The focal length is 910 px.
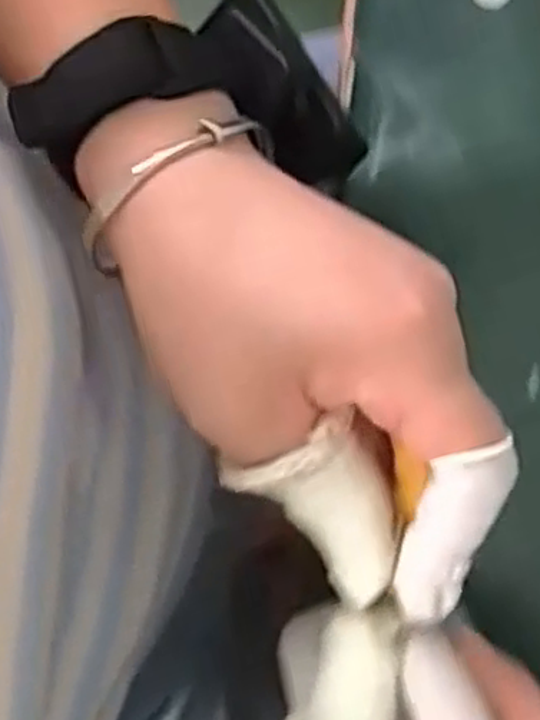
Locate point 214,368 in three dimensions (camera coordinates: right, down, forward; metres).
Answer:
(-0.013, 0.001, 0.224)

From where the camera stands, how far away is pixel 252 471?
0.764 ft

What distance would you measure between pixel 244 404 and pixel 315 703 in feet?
0.25

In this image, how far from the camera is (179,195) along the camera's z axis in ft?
0.75

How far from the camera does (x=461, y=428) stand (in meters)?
0.21

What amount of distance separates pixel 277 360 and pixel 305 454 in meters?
0.03

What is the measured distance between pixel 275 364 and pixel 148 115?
0.08m

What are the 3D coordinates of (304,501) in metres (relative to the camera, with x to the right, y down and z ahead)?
(0.010, 0.034, 0.240)

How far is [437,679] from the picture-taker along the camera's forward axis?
242mm

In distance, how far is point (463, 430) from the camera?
21.4 centimetres

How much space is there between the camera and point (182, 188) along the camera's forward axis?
230mm

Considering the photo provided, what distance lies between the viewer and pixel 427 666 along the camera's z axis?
0.24 meters

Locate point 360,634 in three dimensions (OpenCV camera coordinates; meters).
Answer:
(0.024, 0.067, 0.245)

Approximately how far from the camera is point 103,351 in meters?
0.32

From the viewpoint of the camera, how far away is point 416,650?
0.25 meters
